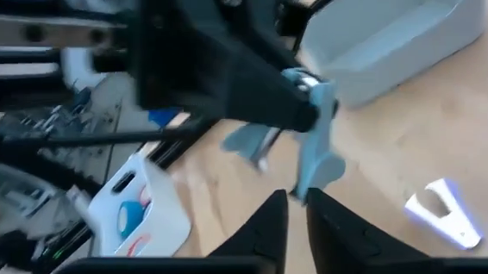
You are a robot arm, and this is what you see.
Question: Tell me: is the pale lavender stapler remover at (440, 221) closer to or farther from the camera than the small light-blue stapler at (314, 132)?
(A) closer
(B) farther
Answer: B

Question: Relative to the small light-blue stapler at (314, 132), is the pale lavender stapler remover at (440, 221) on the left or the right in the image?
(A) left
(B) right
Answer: B

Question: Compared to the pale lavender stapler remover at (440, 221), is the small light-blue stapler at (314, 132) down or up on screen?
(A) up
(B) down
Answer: A

